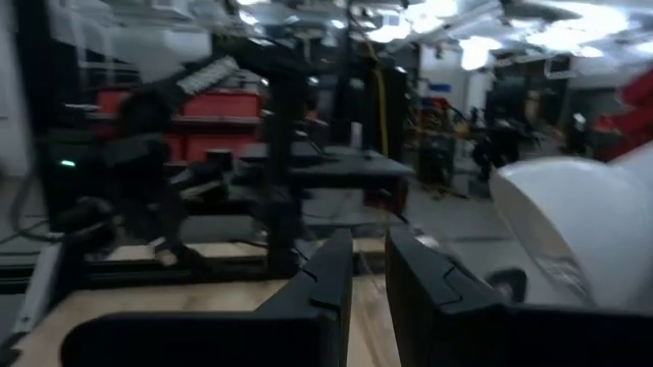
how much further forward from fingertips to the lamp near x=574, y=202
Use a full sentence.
The forward offset of the lamp near x=574, y=202 from the gripper's fingertips along the approach axis is 11.3 centimeters.
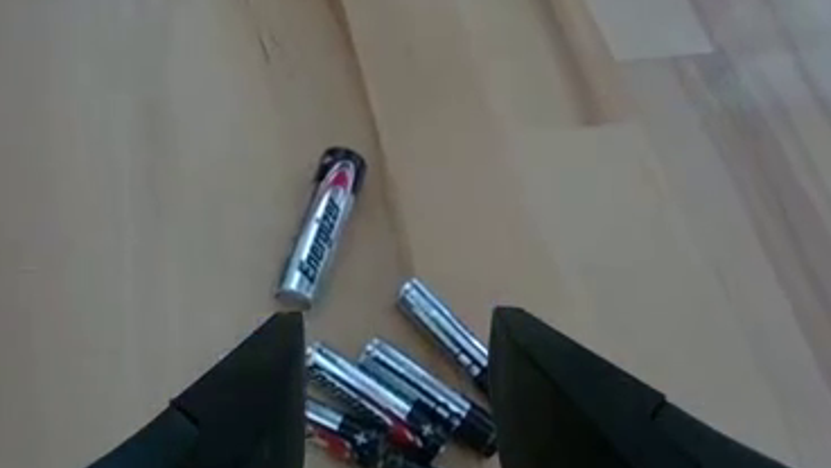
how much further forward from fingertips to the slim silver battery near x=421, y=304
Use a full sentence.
The forward offset of the slim silver battery near x=421, y=304 from the gripper's fingertips along the approach axis is 8.7 centimeters.
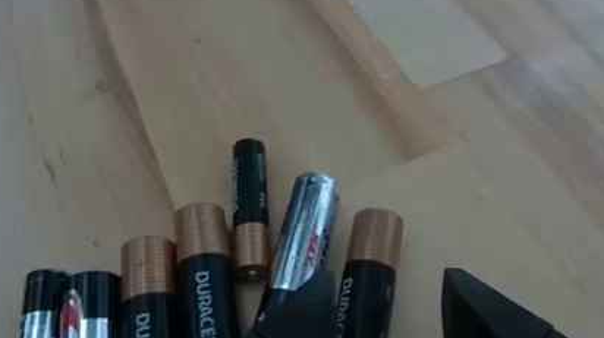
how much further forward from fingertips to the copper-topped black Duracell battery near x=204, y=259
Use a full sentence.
The forward offset of the copper-topped black Duracell battery near x=204, y=259 from the gripper's fingertips along the approach axis is 1.3 centimeters.
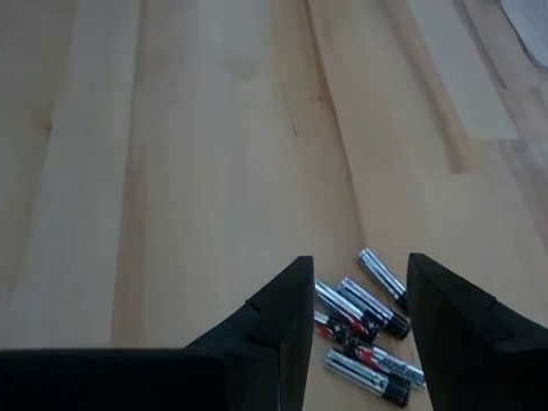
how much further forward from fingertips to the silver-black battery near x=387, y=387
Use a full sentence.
The forward offset of the silver-black battery near x=387, y=387 from the gripper's fingertips along the approach axis is 3.9 centimeters.
